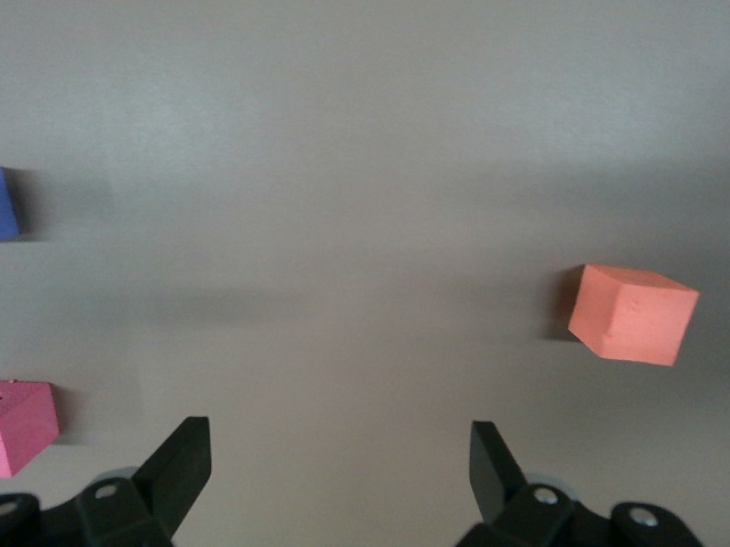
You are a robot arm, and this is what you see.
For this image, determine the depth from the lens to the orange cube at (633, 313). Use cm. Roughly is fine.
The orange cube at (633, 313) sits about 33 centimetres away.

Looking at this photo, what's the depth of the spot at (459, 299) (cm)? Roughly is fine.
The spot at (459, 299) sits about 39 centimetres away.

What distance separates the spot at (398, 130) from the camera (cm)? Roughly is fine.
Roughly 35 centimetres from the viewpoint.

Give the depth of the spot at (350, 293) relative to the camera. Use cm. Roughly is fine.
Maybe 39 centimetres.

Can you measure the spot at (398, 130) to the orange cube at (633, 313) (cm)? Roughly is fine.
approx 23 centimetres

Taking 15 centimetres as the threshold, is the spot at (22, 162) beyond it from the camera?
Yes

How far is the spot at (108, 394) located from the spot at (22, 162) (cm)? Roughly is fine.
approx 22 centimetres

